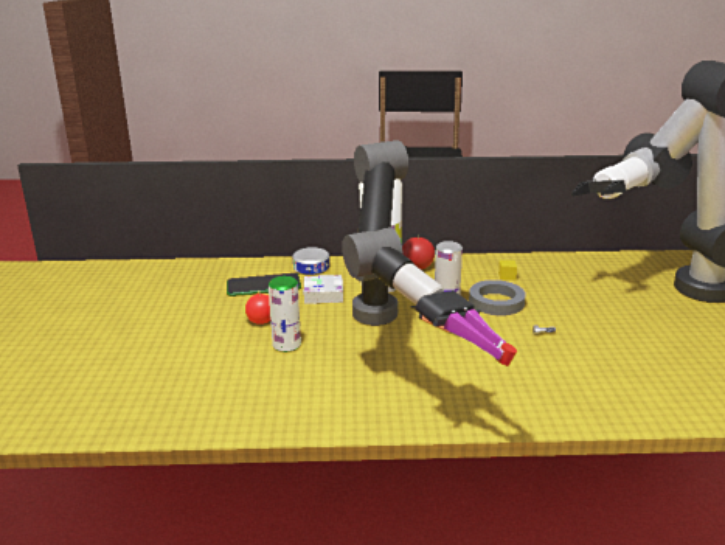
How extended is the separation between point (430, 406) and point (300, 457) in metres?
0.226

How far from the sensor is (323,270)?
1561mm

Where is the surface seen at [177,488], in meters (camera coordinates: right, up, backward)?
(-0.526, -0.613, -1.970)

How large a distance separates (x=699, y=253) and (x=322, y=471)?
1196 millimetres

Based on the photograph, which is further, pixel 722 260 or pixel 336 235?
pixel 336 235

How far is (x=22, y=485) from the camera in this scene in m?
1.988

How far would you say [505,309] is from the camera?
4.503 ft

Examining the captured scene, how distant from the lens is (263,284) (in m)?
1.496

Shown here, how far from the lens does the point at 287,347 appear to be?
4.116 feet

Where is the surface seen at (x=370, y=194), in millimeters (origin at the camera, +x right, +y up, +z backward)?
(13, 131, -1144)

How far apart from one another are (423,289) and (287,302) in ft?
0.979

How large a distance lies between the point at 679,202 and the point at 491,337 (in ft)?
3.946

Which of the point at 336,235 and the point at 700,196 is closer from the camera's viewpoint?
the point at 700,196

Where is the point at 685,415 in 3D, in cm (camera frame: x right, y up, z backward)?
(51.0, -22.5, -108.5)

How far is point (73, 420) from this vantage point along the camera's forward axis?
42.91 inches

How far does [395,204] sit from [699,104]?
61.1 cm

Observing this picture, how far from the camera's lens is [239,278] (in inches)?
60.03

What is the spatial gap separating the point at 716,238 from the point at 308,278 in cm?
83.7

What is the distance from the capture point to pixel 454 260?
1.351 meters

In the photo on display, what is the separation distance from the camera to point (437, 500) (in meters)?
1.916
